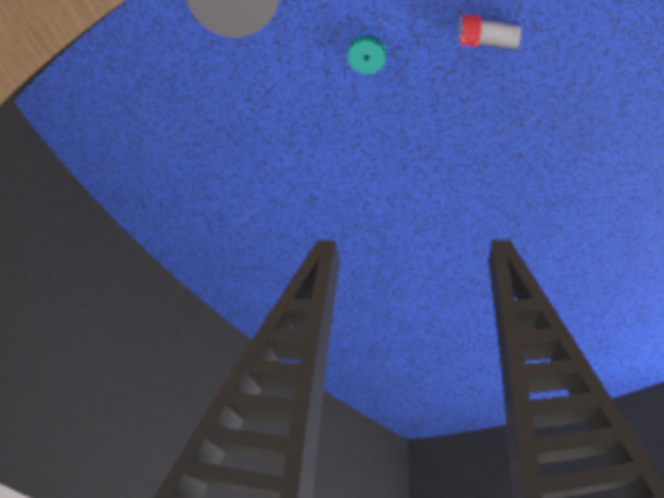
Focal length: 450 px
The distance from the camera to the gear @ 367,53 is 14 inches.
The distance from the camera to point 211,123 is 18 inches.
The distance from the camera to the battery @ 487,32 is 12 inches.
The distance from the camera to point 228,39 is 15 inches.
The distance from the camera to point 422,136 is 17 inches.
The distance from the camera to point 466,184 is 19 inches.
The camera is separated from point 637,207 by 18 inches.
